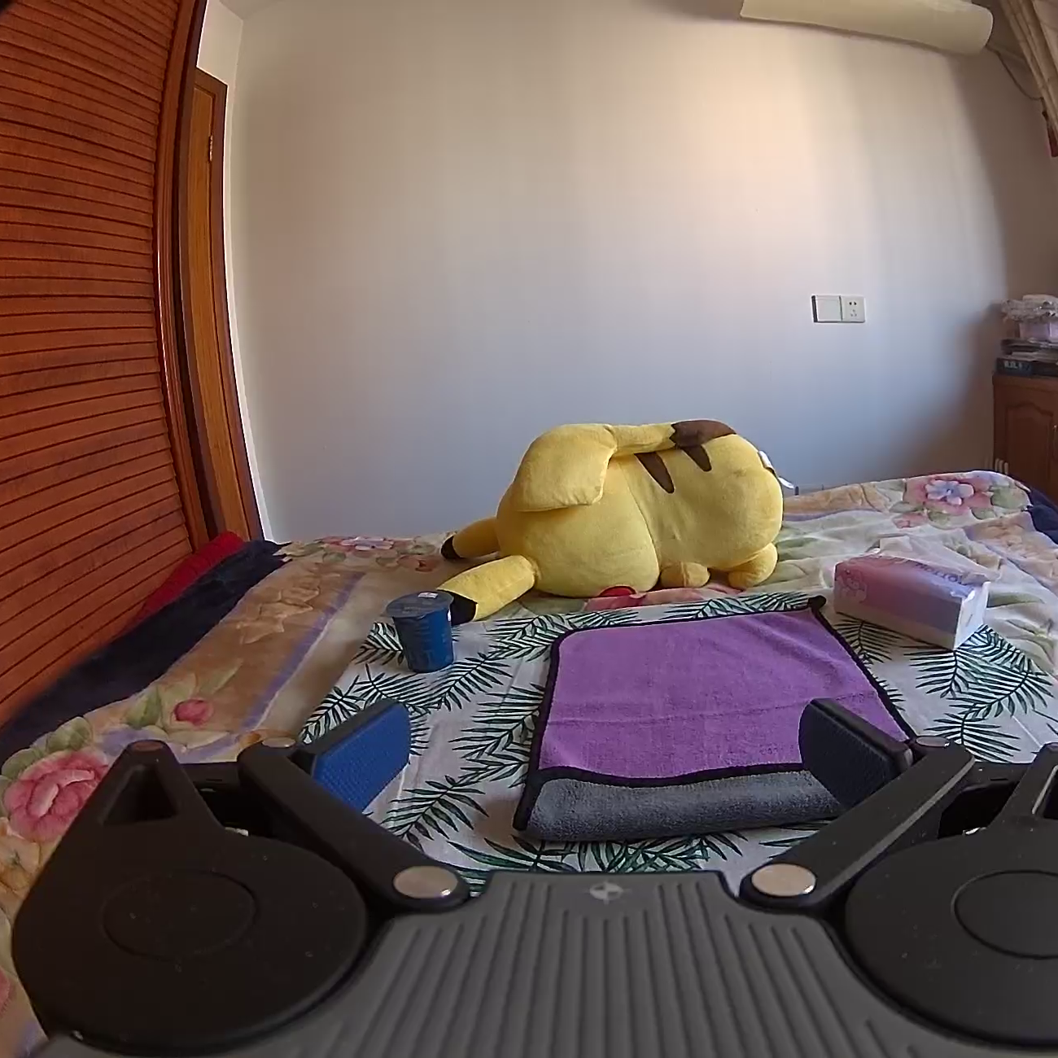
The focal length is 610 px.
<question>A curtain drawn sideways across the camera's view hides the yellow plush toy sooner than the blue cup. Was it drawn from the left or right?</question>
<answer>right</answer>
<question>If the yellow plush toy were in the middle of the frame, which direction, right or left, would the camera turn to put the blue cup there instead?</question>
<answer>left</answer>
